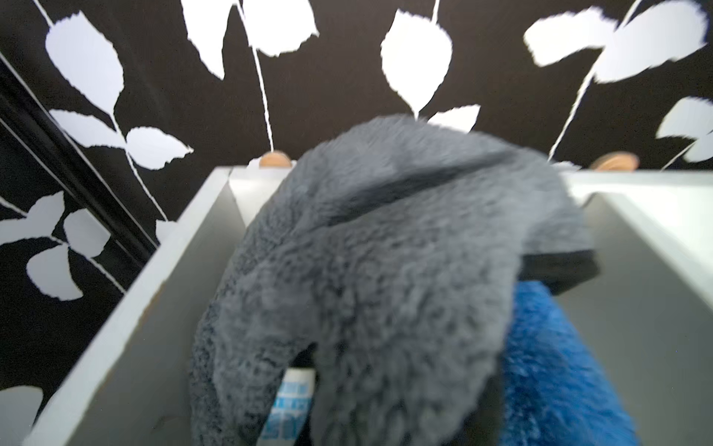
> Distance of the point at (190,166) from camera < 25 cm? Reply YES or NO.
NO
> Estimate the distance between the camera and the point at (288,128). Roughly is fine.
35 cm
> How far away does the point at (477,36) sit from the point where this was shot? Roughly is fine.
27 cm
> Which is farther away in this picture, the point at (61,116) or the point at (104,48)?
the point at (61,116)
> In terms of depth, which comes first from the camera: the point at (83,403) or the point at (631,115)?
the point at (83,403)
